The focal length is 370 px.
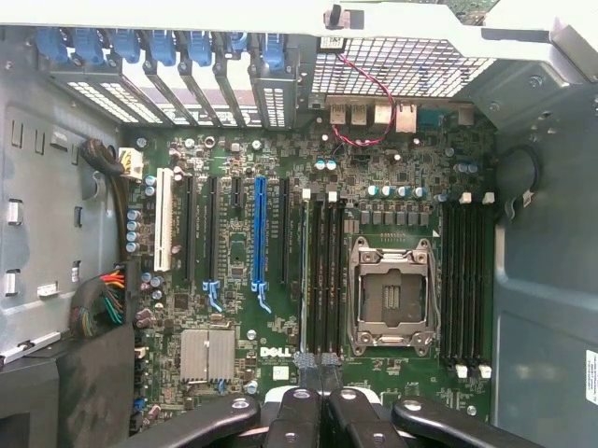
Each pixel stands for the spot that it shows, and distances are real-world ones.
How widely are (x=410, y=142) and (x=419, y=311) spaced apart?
150 millimetres

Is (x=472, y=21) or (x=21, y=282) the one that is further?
(x=472, y=21)

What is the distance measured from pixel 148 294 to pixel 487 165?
32.2 cm

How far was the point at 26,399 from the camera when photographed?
0.618 feet

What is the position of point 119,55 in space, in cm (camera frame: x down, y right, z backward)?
(-10.0, -10.4, -21.1)

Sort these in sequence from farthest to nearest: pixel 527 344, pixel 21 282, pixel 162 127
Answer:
pixel 162 127 → pixel 527 344 → pixel 21 282

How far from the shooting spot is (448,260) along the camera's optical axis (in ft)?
1.06

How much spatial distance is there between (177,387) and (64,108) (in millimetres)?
237

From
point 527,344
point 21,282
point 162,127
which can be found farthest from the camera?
point 162,127

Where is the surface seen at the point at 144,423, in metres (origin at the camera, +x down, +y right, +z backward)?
(0.166, -0.131, -0.309)

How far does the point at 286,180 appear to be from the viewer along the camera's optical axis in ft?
1.04

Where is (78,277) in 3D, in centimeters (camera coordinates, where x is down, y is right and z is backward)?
(3.6, -15.8, -26.3)

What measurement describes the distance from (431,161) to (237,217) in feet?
0.59

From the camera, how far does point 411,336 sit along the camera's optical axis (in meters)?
0.32

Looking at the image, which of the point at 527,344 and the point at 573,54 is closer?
the point at 573,54

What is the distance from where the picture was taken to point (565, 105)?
223 mm

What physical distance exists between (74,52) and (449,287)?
1.070ft

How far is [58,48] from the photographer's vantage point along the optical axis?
0.20 m

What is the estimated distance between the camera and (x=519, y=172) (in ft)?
0.97

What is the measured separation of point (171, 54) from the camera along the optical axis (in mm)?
206

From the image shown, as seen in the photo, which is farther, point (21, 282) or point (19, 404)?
point (21, 282)

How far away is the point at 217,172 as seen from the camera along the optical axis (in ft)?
1.06

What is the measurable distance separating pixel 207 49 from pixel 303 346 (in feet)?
0.77
